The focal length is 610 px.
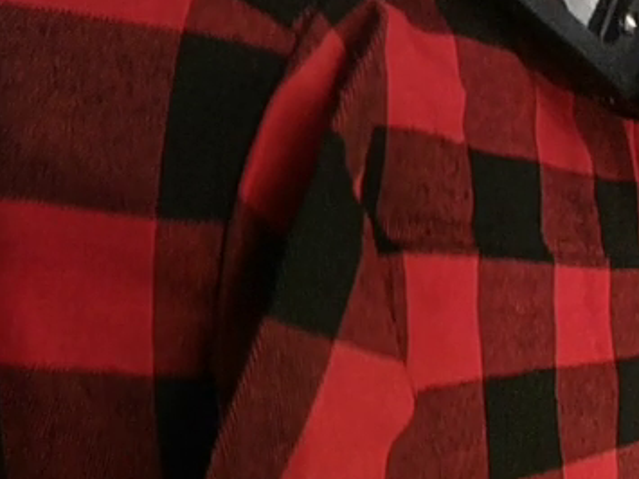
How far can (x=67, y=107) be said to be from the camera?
0.12m

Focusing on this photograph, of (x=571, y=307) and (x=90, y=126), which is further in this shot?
(x=571, y=307)

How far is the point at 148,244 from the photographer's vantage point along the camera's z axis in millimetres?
133

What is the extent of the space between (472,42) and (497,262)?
7.8 cm

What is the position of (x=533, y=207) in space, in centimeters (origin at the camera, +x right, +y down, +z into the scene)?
(7.8, -1.1, 21.1)

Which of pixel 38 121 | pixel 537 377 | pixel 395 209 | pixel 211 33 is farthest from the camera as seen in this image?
pixel 537 377

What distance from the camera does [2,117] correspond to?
11.8 centimetres

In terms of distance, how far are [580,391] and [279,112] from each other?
15.7cm

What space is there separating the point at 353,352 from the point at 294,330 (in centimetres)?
2.0

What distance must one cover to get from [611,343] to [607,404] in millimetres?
26

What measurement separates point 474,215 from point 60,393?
136 mm

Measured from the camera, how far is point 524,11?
19.7cm

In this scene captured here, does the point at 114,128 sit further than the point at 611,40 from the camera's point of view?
No

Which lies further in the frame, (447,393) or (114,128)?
(447,393)

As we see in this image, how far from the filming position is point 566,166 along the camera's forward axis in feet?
0.74

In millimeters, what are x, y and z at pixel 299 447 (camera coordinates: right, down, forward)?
(-5, 49, 137)

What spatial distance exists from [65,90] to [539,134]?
168 millimetres

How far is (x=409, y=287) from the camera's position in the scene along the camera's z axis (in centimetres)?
17.6

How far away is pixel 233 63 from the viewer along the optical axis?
0.484 feet

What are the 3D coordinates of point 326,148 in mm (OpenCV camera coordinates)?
(2, -23, 151)

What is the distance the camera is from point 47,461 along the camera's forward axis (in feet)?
0.38

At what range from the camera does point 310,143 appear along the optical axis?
0.15 meters

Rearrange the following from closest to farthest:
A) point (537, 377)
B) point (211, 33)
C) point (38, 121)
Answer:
1. point (38, 121)
2. point (211, 33)
3. point (537, 377)
